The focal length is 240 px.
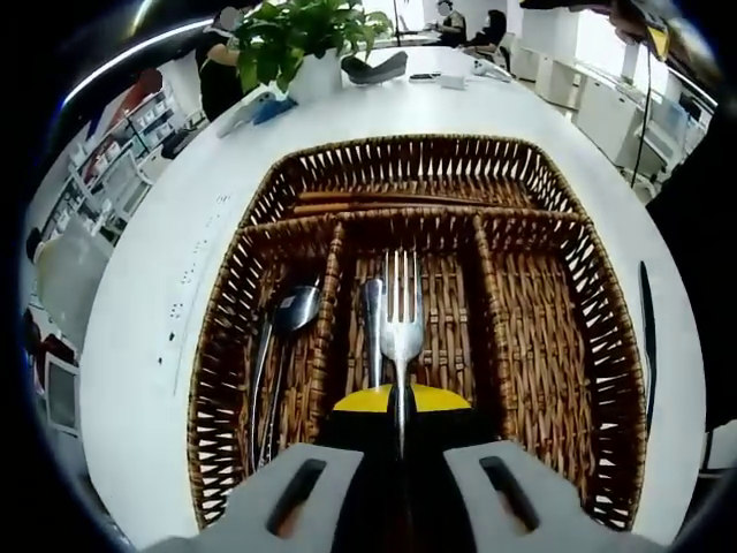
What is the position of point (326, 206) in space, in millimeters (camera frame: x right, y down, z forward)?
(-58, -68, 205)

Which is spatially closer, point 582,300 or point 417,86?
point 582,300

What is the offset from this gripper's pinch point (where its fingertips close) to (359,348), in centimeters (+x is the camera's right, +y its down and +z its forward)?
(-1.6, -1.0, 2.0)

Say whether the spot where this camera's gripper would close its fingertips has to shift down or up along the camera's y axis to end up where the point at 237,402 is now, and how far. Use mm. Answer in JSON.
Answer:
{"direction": "down", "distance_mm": 33}

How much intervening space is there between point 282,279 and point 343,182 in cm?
11.5

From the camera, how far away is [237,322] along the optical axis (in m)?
0.15

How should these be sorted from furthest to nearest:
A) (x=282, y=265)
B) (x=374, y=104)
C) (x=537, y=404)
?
(x=374, y=104) > (x=282, y=265) > (x=537, y=404)

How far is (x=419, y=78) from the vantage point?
0.43m

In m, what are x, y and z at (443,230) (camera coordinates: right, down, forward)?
(0.034, -0.033, 0.149)

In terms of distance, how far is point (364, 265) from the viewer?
0.564 ft

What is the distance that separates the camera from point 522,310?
146mm

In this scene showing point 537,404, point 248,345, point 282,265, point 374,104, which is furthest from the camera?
point 374,104

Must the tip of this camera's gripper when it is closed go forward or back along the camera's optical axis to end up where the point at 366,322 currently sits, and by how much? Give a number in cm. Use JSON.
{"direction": "forward", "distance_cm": 2.4}

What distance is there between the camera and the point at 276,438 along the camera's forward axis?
11.9cm

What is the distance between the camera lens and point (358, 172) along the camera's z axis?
215 millimetres

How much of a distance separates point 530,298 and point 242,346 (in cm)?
20.8

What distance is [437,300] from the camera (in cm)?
15.6

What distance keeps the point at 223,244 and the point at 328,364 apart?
0.21m

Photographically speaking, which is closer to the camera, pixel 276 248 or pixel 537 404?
pixel 537 404

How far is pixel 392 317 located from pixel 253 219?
0.440 feet

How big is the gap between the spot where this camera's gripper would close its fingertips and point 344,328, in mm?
40

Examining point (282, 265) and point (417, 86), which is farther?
point (417, 86)

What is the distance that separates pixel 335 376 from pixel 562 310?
0.518ft

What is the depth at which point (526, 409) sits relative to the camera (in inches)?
4.51

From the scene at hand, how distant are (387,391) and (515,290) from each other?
11.0 centimetres

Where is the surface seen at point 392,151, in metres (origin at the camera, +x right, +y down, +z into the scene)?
(0.001, -0.119, 0.198)

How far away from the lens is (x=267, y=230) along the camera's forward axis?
6.03 inches
